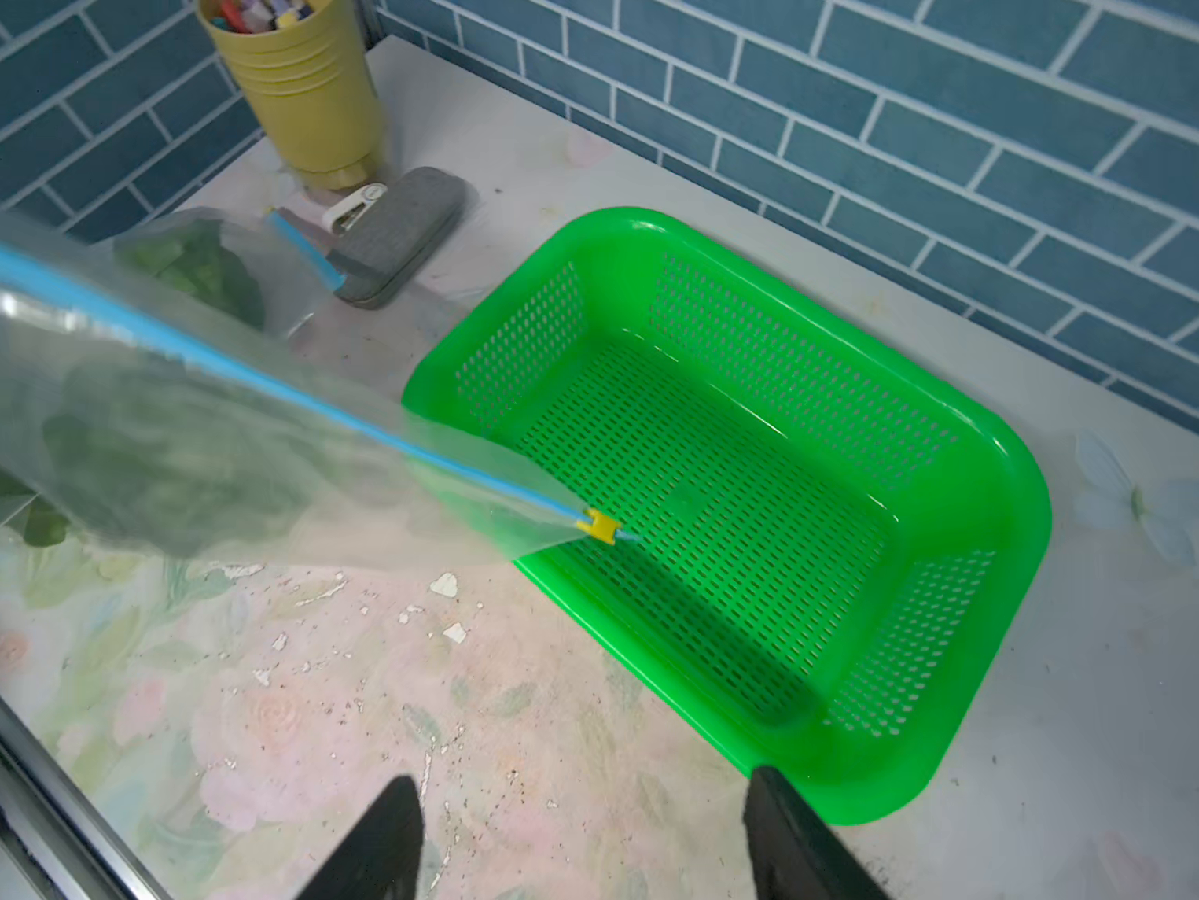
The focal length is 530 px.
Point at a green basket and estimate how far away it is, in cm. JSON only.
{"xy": [829, 496], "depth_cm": 43.0}
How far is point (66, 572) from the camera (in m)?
0.42
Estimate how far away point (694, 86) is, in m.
0.52
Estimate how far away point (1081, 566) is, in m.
0.41
